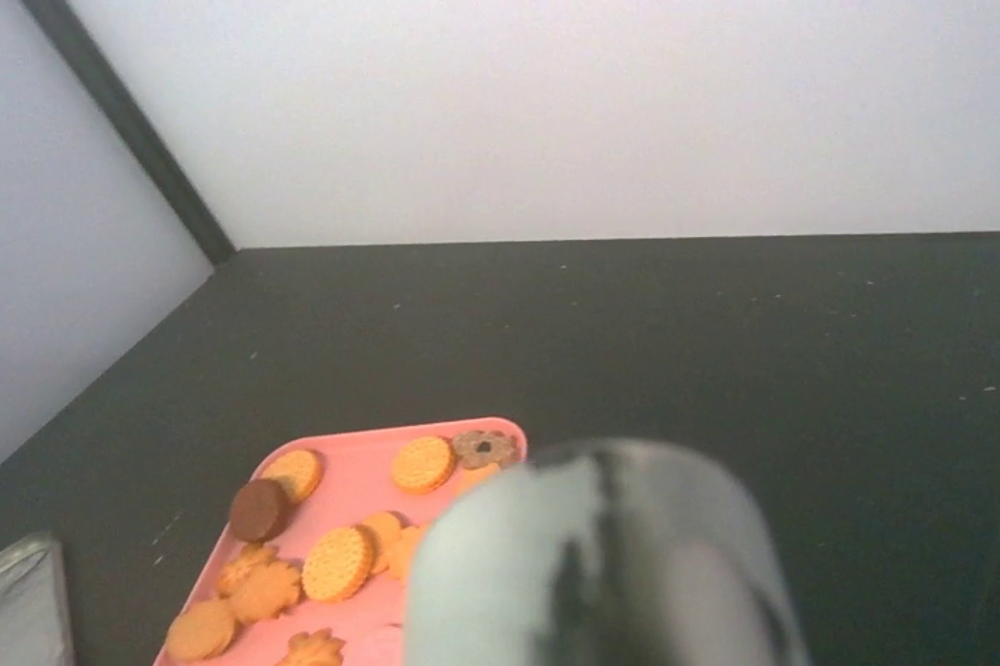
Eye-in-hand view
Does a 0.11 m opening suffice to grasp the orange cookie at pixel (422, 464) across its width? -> yes
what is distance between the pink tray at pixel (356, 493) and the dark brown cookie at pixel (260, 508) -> 0.064 m
